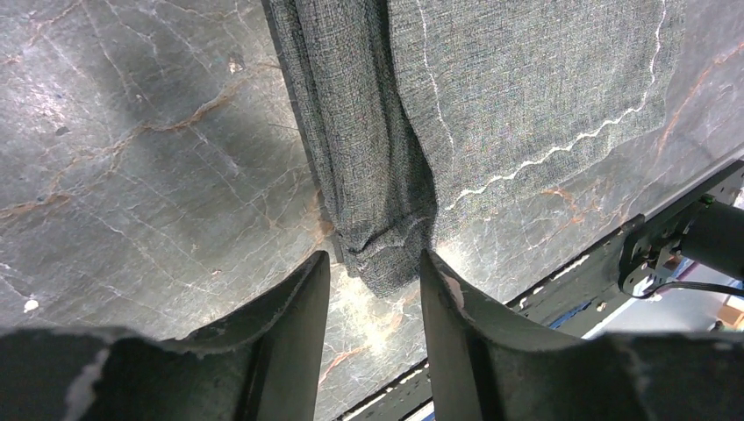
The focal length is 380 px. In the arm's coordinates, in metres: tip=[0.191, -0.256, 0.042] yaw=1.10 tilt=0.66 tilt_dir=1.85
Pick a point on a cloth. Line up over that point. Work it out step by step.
Cloth: at (466, 100)
Going straight down, the gripper lands at: (345, 232)
Offset right in the picture ≈ 0.068 m
Offset up in the picture ≈ 0.050 m
Picture right, in the arm's axes = (cos(yaw), sin(yaw)) = (cos(1.10), sin(1.10)) = (0.454, 0.891)
Picture up, in the arm's axes = (-sin(yaw), cos(yaw)) = (-0.891, 0.454)
Move = offset right * picture right + offset up * picture up = 0.068 * (0.454, 0.891) + 0.050 * (-0.891, 0.454) = (-0.014, 0.083) m
Target = tip + move = (0.191, -0.256) + (-0.014, 0.083) = (0.177, -0.173) m
Distance to move = sqrt((-0.014)^2 + 0.083^2) = 0.084 m
Lined up already (within 0.02 m)? 0.084 >= 0.02, so no
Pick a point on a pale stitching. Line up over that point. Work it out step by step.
Pale stitching: at (466, 192)
Going straight down, the gripper lands at: (345, 232)
Offset right in the picture ≈ 0.074 m
Offset up in the picture ≈ 0.002 m
Picture right, in the arm's axes = (cos(yaw), sin(yaw)) = (cos(1.10), sin(1.10)) = (0.454, 0.891)
Picture up, in the arm's axes = (-sin(yaw), cos(yaw)) = (-0.891, 0.454)
Move = offset right * picture right + offset up * picture up = 0.074 * (0.454, 0.891) + 0.002 * (-0.891, 0.454) = (0.032, 0.067) m
Target = tip + move = (0.191, -0.256) + (0.032, 0.067) = (0.223, -0.189) m
Distance to move = sqrt(0.032^2 + 0.067^2) = 0.074 m
Lined up already (within 0.02 m)? 0.074 >= 0.02, so no
